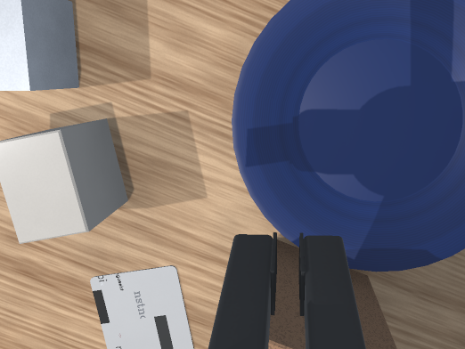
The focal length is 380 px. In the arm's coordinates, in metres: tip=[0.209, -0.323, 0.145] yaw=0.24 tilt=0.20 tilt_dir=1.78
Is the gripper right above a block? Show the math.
Block: at (60, 180)
Spot straight below the gripper: (287, 171)
Error right in the picture ≈ -0.104 m
Error up in the picture ≈ 0.004 m
Picture right, in the arm's axes = (cos(yaw), sin(yaw)) = (cos(0.24), sin(0.24)) = (0.971, 0.238)
Picture up, in the arm's axes = (-sin(yaw), cos(yaw)) = (-0.238, 0.971)
Move = error right × picture right + error up × picture up = -0.104 × (0.971, 0.238) + 0.004 × (-0.238, 0.971) = (-0.102, -0.021) m
New position = tip + move = (0.209, -0.323) + (-0.102, -0.021) = (0.107, -0.344) m
Distance to move = √((-0.102)² + (-0.021)²) = 0.104 m
Lined up (within 0.02 m)? 0.104 ≥ 0.02, so no
